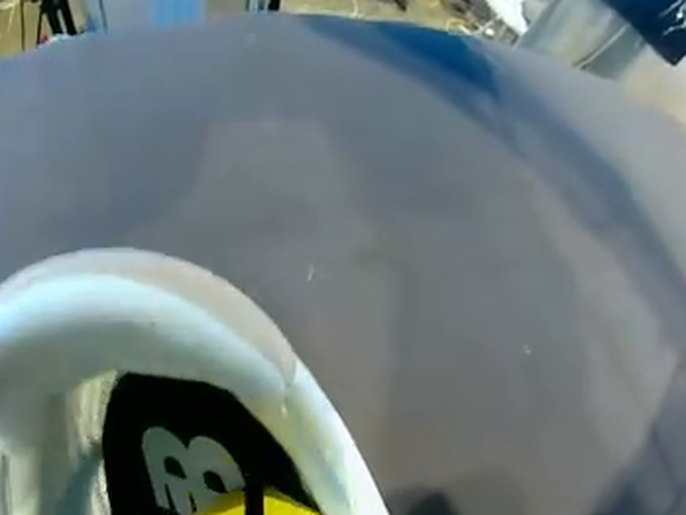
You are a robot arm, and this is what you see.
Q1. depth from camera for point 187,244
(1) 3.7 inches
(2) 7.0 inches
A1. (2) 7.0 inches

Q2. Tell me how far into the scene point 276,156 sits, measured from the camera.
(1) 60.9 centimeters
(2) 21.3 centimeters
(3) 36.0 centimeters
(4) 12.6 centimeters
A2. (2) 21.3 centimeters

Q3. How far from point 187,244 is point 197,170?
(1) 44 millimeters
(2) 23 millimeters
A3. (1) 44 millimeters

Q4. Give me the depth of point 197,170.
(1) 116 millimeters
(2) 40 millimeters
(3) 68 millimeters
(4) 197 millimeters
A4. (4) 197 millimeters

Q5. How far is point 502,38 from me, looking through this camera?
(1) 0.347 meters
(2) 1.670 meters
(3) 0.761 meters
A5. (2) 1.670 meters

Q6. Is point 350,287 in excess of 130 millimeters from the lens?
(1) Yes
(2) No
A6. (1) Yes

